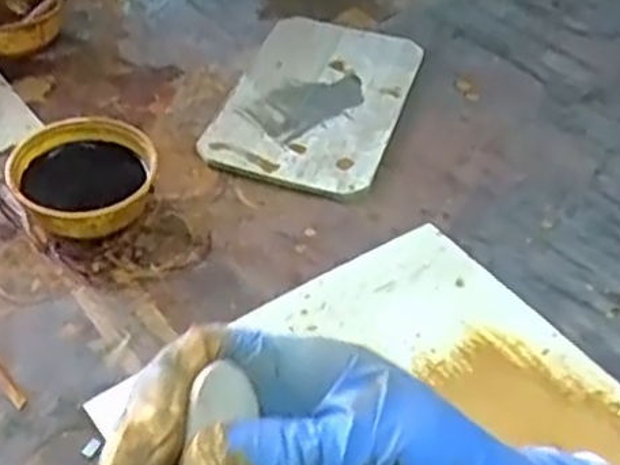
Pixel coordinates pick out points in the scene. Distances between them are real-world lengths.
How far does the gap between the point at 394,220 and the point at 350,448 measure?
0.516 metres

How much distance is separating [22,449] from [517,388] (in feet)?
1.095

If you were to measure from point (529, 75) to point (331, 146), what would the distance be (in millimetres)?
230

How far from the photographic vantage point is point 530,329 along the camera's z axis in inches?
24.58

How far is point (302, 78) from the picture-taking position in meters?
0.830

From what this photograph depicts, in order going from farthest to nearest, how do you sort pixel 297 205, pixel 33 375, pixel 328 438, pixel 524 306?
1. pixel 297 205
2. pixel 524 306
3. pixel 33 375
4. pixel 328 438

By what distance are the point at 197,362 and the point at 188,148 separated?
1.827 feet

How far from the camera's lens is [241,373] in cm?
21.7

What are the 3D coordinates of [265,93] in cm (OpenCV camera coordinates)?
(-4.2, -13.1, 80.0)

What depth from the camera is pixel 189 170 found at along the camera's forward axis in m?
0.736

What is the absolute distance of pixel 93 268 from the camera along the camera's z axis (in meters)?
0.652

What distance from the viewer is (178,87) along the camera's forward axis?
819 millimetres

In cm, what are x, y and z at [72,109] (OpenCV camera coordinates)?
(-22.0, -11.4, 78.3)

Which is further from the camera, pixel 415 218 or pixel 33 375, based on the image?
pixel 415 218

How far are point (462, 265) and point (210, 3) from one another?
457mm

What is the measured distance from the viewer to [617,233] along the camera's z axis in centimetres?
69.3

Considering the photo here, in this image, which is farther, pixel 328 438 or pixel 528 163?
pixel 528 163

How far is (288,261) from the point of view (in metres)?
0.665

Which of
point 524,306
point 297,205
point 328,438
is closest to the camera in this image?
point 328,438

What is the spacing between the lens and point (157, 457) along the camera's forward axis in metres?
0.191

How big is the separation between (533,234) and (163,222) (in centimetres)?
30.2

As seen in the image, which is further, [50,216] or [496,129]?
[496,129]

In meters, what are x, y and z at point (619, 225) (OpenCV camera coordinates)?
(0.252, -0.006, 0.700)
